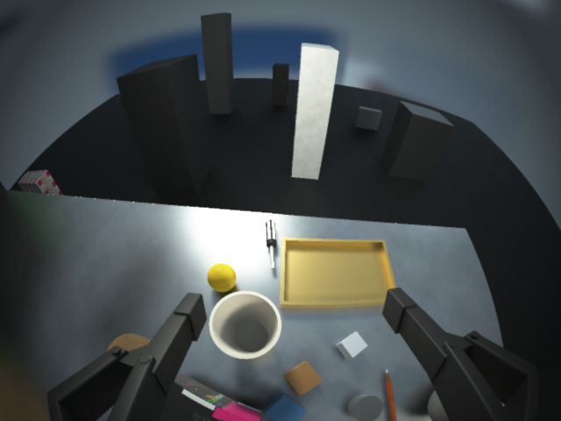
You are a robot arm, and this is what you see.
end effector line-up move for the box near column 202, row 404:
left by 0.08m, down by 0.12m
end effector line-up move for the cylinder near column 365, row 408:
right by 0.09m, down by 0.17m
required lateral move for the tray near column 334, row 273:
right
